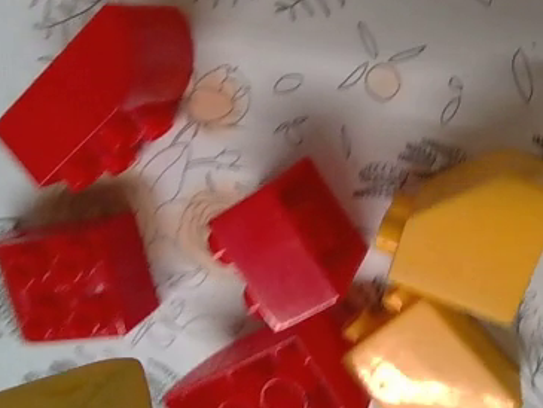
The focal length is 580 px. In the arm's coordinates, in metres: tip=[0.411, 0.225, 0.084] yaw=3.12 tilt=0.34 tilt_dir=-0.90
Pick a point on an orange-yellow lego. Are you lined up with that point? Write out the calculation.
Orange-yellow lego: pixel (466, 238)
Going straight down, the gripper lands at: (398, 292)
Error right in the picture ≈ 0.015 m
Error up in the picture ≈ 0.013 m
Picture right, in the arm's axes = (cos(yaw), sin(yaw)) = (cos(3.12), sin(3.12)) = (-1.000, 0.022)
Picture up, in the arm's axes = (-sin(yaw), cos(yaw)) = (-0.022, -1.000)
Move = error right * picture right + error up * picture up = 0.015 * (-1.000, 0.022) + 0.013 * (-0.022, -1.000) = (-0.015, -0.013) m
Goal = tip + move = (0.411, 0.225) + (-0.015, -0.013) = (0.396, 0.212) m
Distance to move = sqrt((-0.015)^2 + (-0.013)^2) = 0.01985 m
Lined up (within 0.02 m)? 0.01985 < 0.02, so yes
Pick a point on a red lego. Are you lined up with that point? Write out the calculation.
Red lego: pixel (106, 97)
Going straight down, the gripper lands at: (398, 292)
Error right in the picture ≈ -0.067 m
Error up in the picture ≈ 0.044 m
Picture right, in the arm's axes = (cos(yaw), sin(yaw)) = (cos(3.12), sin(3.12)) = (-1.000, 0.022)
Picture up, in the arm's axes = (-sin(yaw), cos(yaw)) = (-0.022, -1.000)
Move = error right * picture right + error up * picture up = -0.067 * (-1.000, 0.022) + 0.044 * (-0.022, -1.000) = (0.066, -0.045) m
Goal = tip + move = (0.411, 0.225) + (0.066, -0.045) = (0.477, 0.180) m
Distance to move = sqrt(0.066^2 + (-0.045)^2) = 0.080 m
Lined up (within 0.02 m)? 0.080 >= 0.02, so no
